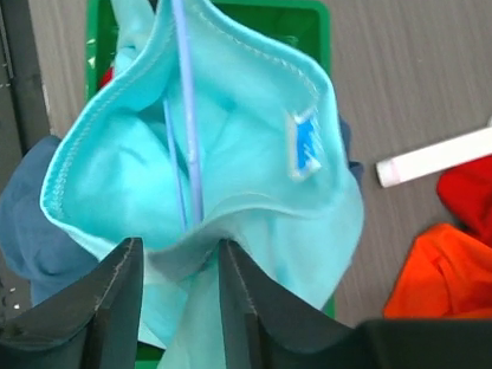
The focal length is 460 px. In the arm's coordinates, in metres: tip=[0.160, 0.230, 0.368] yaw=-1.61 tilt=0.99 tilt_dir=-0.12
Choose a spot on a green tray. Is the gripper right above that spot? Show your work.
Green tray: pixel (297, 23)
Going straight down, the gripper lands at: (145, 248)
Offset right in the image ≈ 0.159 m
Offset up in the image ≈ 0.244 m
Image right, in the arm's axes = (cos(yaw), sin(yaw)) = (cos(-1.61), sin(-1.61)) = (-0.039, -0.999)
Image up, in the arm's axes = (-sin(yaw), cos(yaw)) = (0.999, -0.039)
Move = offset right × image right + offset up × image up = 0.159 × (-0.039, -0.999) + 0.244 × (0.999, -0.039) = (0.238, -0.168) m
Target = tip + move = (0.160, 0.230) + (0.238, -0.168) = (0.398, 0.062) m
Distance to move = √(0.238² + (-0.168)²) = 0.291 m
Lined up (within 0.02 m)? 0.291 ≥ 0.02, so no
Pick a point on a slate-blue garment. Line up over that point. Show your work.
Slate-blue garment: pixel (41, 254)
Going straight down, the gripper lands at: (145, 248)
Offset right in the image ≈ -0.084 m
Offset up in the image ≈ -0.005 m
Image right, in the arm's axes = (cos(yaw), sin(yaw)) = (cos(-1.61), sin(-1.61)) = (-0.039, -0.999)
Image up, in the arm's axes = (-sin(yaw), cos(yaw)) = (0.999, -0.039)
Move = offset right × image right + offset up × image up = -0.084 × (-0.039, -0.999) + (-0.005) × (0.999, -0.039) = (-0.002, 0.084) m
Target = tip + move = (0.160, 0.230) + (-0.002, 0.084) = (0.158, 0.314) m
Distance to move = √((-0.002)² + 0.084²) = 0.084 m
Lined up before the move (within 0.02 m)? 0.084 ≥ 0.02, so no
